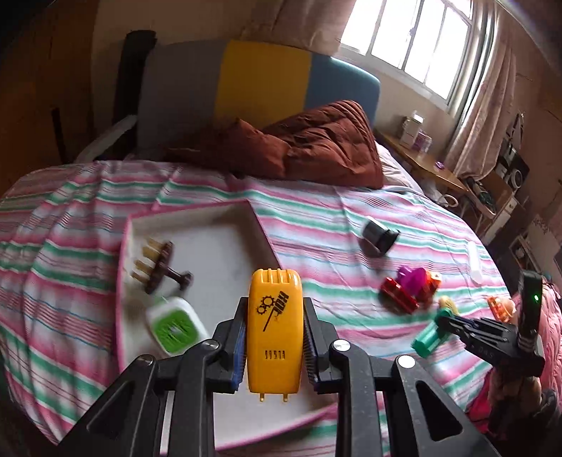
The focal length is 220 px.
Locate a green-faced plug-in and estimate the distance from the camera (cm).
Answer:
(175, 326), 15.7 cm

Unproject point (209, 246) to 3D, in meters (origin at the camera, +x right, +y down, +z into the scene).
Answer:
(-0.096, 0.024, 0.285)

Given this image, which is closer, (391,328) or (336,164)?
(391,328)

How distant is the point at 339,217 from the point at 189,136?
2.575 feet

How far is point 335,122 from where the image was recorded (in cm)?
58.9

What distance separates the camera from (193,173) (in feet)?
1.342

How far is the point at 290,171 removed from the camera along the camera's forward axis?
0.446 metres

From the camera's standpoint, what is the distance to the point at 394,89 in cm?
105.0

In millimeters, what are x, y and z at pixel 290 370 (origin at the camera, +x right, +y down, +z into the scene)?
(4, 61, 80)

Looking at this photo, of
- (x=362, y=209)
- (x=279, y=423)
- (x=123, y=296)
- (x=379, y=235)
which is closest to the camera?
(x=279, y=423)

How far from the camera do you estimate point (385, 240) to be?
339 mm

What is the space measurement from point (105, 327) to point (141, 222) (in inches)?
6.19

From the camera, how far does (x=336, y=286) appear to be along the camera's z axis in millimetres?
289

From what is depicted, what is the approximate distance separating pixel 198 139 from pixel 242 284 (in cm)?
83.2

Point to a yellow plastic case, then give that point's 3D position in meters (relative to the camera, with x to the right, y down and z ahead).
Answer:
(274, 329), at (-0.002, 0.043, 0.087)

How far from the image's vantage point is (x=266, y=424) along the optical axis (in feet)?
0.465

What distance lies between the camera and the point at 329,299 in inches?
10.67

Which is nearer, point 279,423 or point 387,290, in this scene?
point 279,423

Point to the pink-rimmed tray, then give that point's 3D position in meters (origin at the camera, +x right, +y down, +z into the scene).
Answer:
(223,251), at (-0.076, 0.031, 0.284)

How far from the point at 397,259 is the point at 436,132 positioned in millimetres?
1540
